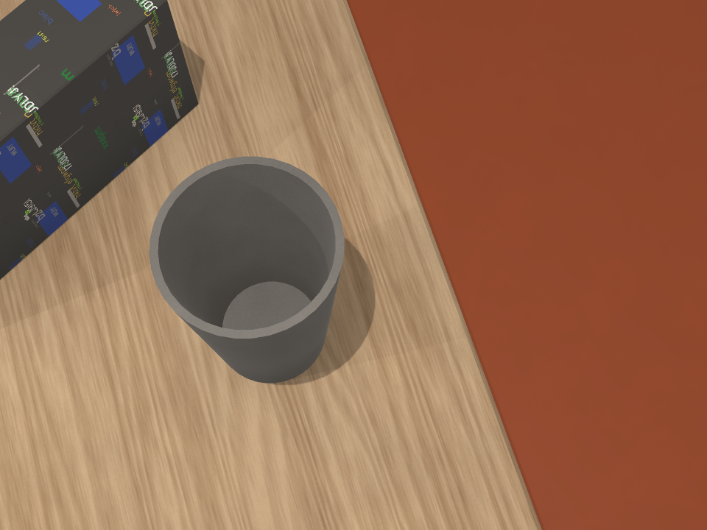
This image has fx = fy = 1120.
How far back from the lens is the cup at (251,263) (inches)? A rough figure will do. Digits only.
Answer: 18
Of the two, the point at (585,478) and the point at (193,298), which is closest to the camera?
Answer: point at (193,298)
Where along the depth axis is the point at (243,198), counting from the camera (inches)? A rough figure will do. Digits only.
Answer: 16
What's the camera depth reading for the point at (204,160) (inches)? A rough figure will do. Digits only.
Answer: 20
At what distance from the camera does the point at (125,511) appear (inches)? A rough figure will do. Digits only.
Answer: 18
